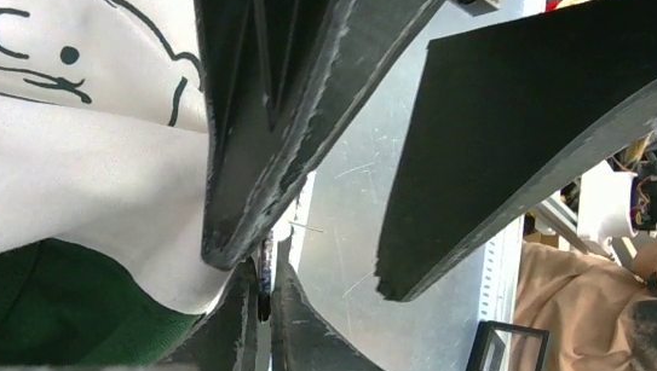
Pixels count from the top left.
camera range to pixel x=421, y=57: 54.9 centimetres.
which farther pixel x=265, y=140 or pixel x=391, y=180: Pixel x=391, y=180.
Distance (pixel x=265, y=140, pixel x=391, y=180): 40.4 centimetres.
distance pixel x=421, y=57 to pixel x=407, y=278: 44.2 centimetres.
estimated depth of pixel x=407, y=278: 14.1 centimetres.
